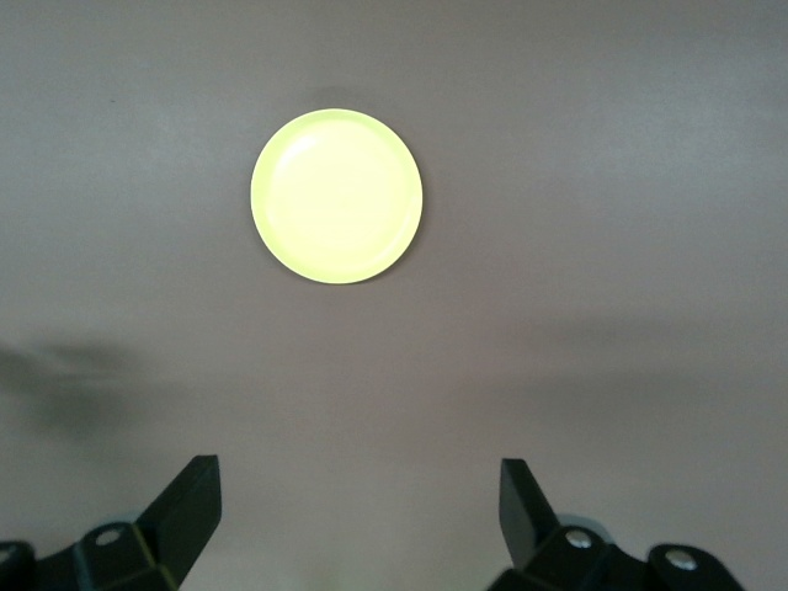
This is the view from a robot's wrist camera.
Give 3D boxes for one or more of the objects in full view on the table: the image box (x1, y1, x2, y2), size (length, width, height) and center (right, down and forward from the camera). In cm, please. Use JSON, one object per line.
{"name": "yellow-green plate", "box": [251, 108, 422, 283], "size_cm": [18.0, 17.9, 1.5], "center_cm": [-6.2, -10.6, 52.2]}

